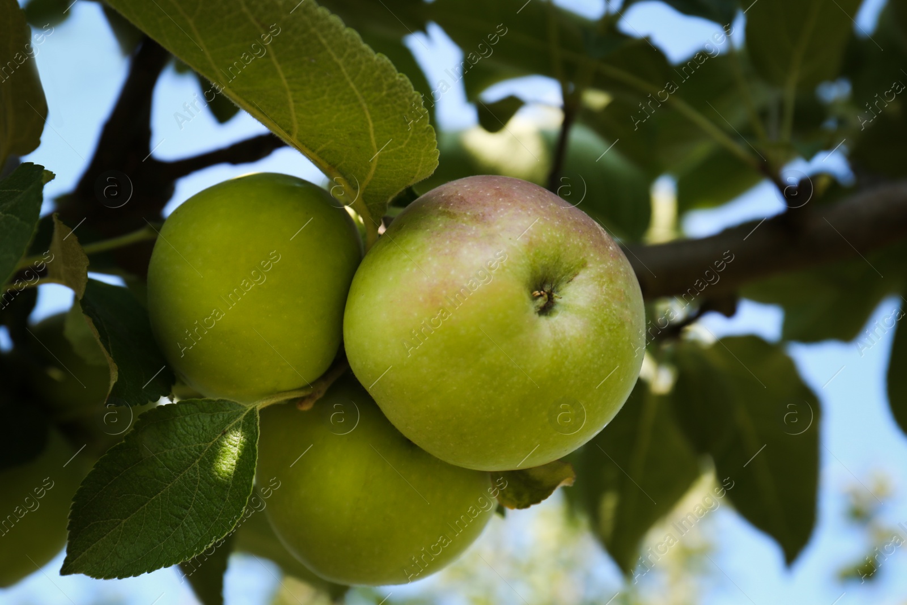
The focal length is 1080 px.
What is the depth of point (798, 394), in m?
0.475
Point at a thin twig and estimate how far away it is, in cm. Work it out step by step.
Location: (224, 156)
Edges: (161, 172), (282, 140)
Size in the image = sqrt((282 - 161)^2 + (172 - 140)^2) = 125 px
Real size ≈ 3.8 cm
Depth = focal length * real size / size in the image = 1080 * 3.8 / 125 = 32.8 cm
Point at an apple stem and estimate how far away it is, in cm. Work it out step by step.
Location: (310, 389)
Edges: (259, 409), (348, 367)
Size in the image = sqrt((348 - 259)^2 + (409 - 367)^2) = 98 px
Real size ≈ 2.5 cm
Depth = focal length * real size / size in the image = 1080 * 2.5 / 98 = 27.6 cm
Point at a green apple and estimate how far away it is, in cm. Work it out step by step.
Location: (496, 323)
Edges: (365, 258), (630, 391)
Size in the image = sqrt((630 - 365)^2 + (391 - 258)^2) = 297 px
Real size ≈ 6.7 cm
Depth = focal length * real size / size in the image = 1080 * 6.7 / 297 = 24.4 cm
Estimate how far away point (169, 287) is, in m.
0.264
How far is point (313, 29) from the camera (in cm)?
23.2
